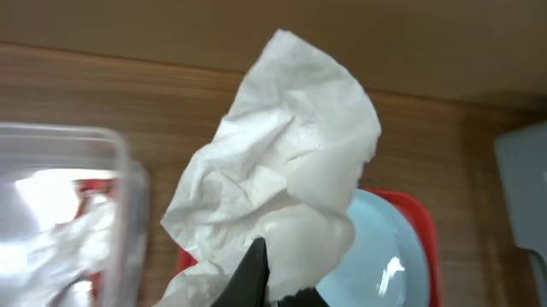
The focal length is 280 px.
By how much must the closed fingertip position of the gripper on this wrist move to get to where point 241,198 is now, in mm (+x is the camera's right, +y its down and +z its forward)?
(-14, -14, 30)

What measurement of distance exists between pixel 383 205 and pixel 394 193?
2.3 cm

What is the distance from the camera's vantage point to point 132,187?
0.286 metres

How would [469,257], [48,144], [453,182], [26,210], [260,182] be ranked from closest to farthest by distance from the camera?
[260,182] < [48,144] < [26,210] < [469,257] < [453,182]

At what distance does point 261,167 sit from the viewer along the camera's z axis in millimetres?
128

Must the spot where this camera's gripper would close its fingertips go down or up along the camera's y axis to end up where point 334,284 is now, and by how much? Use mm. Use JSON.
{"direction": "down", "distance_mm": 113}

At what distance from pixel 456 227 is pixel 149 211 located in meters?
0.387

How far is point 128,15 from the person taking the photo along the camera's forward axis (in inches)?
11.10

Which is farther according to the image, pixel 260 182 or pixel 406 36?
pixel 406 36

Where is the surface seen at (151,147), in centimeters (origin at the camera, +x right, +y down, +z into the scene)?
(-14.3, -0.8, 32.3)

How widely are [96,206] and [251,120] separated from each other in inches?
8.51

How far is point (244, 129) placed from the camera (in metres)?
0.130

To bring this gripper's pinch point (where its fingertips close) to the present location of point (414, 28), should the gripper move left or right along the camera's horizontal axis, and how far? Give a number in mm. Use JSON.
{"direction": "right", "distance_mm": 149}

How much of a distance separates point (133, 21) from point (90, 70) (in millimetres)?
99

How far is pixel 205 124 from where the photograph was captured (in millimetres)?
344

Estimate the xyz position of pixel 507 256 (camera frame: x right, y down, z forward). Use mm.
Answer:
(312, 137, 367)

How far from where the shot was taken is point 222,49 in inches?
12.91

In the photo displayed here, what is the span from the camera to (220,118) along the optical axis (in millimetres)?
349

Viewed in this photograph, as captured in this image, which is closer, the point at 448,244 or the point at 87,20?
the point at 87,20

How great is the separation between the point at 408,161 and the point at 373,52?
15.7 centimetres

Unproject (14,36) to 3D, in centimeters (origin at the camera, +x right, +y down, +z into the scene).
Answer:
(-29.6, -13.5, 31.4)

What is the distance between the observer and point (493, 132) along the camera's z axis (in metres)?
0.427

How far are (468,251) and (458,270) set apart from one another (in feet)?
0.104

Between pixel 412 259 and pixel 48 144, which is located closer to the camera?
pixel 48 144

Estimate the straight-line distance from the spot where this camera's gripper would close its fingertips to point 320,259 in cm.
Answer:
1.7

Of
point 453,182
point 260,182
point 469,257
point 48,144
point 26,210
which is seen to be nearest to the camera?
point 260,182

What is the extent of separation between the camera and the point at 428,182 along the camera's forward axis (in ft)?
1.243
